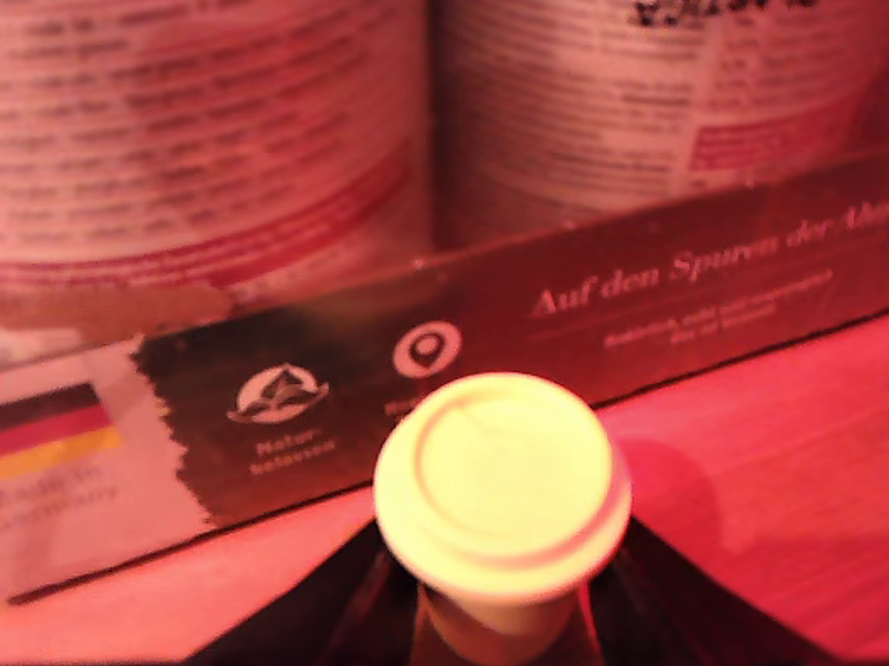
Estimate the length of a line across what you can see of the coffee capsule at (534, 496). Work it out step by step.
True size ≈ 3.0 cm
Opposite edges: (408, 568), (615, 450)
Size in the image = √((615 - 408)² + (568 - 450)²) = 238 px
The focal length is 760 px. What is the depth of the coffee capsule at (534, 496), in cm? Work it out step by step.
Distance = focal length × true size / size in the image = 760 × 3.0 / 238 = 9.6 cm
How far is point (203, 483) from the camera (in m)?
0.14
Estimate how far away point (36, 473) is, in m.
0.12
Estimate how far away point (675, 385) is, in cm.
17.9
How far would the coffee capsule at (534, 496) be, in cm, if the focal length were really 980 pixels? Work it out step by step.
Distance = focal length × true size / size in the image = 980 × 3.0 / 238 = 12.4 cm
